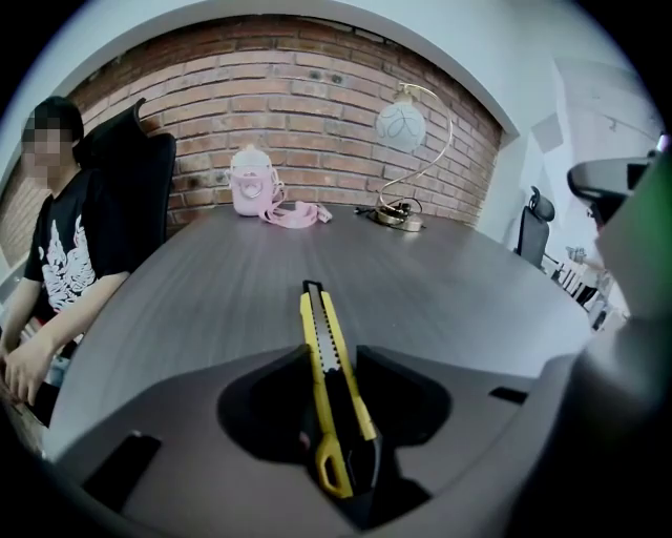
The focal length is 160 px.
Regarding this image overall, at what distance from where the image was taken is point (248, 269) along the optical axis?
185 millimetres

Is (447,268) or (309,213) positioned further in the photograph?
(309,213)

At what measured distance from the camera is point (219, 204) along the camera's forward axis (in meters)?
0.444

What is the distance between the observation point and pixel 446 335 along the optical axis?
0.131 metres

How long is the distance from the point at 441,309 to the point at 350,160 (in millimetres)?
538

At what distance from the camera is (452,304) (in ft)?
0.563

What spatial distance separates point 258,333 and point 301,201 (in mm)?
501

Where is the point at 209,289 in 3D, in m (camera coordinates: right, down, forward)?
(-0.137, 0.023, 0.147)

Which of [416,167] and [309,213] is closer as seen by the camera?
[309,213]

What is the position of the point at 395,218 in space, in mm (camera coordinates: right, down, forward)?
(166, -136, 403)

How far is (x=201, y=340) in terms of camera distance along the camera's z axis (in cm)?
9.9

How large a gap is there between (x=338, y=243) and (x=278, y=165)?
376 mm

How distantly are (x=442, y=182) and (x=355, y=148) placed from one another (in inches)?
18.50

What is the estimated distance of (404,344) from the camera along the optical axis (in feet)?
0.403

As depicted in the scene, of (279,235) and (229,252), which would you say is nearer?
(229,252)

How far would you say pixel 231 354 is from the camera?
3.81 inches

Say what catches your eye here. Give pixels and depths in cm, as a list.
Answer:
- knife (321, 337): 10.8 cm

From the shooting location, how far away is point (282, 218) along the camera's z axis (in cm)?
33.6
